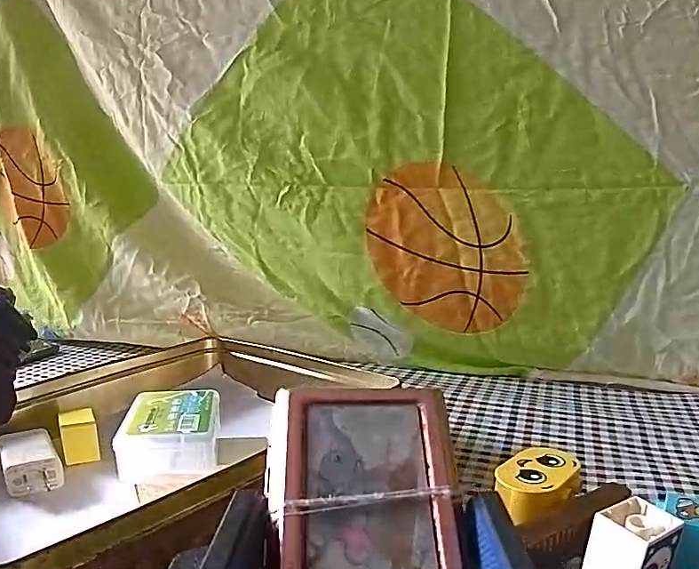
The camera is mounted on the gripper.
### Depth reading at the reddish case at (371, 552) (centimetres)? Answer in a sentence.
The distance between the lens and the reddish case at (371, 552) is 9.6 centimetres.

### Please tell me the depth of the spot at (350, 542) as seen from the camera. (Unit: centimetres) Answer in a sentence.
The spot at (350, 542) lies at roughly 9.8 centimetres from the camera.

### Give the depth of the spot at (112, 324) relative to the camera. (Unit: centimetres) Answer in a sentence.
The z-distance from the camera to the spot at (112, 324) is 60.9 centimetres.

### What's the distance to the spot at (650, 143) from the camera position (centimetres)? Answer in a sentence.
Measured from the camera, the spot at (650, 143) is 44.0 centimetres away.

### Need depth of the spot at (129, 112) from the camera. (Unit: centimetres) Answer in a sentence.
The estimated depth of the spot at (129, 112) from the camera is 56.2 centimetres.

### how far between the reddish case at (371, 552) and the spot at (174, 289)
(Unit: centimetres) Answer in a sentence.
Taking depth into account, the reddish case at (371, 552) and the spot at (174, 289) are 53.9 centimetres apart.

